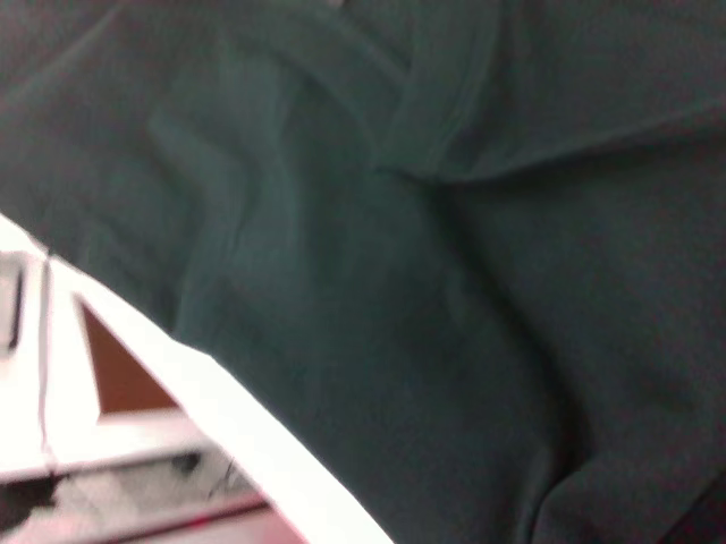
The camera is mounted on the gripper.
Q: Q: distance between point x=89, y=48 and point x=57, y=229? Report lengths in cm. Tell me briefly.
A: That's roughly 10.7 cm.
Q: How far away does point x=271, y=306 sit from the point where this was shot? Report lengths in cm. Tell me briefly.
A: About 30.5 cm.
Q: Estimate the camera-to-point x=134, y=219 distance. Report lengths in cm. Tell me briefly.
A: Depth: 36.7 cm.
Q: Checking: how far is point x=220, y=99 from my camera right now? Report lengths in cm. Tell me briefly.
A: Around 34.6 cm.
